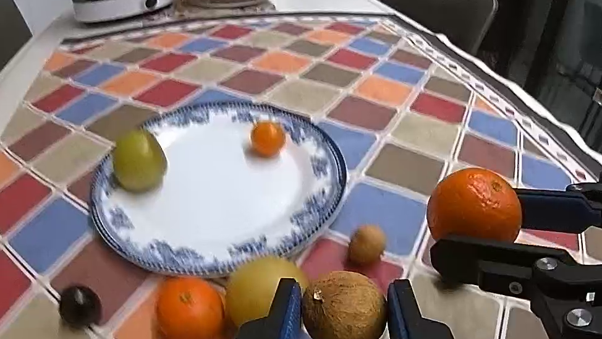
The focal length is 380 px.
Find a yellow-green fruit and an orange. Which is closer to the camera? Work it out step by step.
Yellow-green fruit: at (253, 283), depth ≈ 19.1 cm
Orange: at (473, 201), depth ≈ 13.8 cm
Depths: 13.8 < 19.1
Closer: orange
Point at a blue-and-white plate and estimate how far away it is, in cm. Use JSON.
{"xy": [225, 205], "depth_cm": 28.7}
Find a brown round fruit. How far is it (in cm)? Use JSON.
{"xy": [342, 305], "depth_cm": 10.9}
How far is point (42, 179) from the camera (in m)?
0.28
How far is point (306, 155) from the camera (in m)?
0.34
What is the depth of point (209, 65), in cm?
48.7
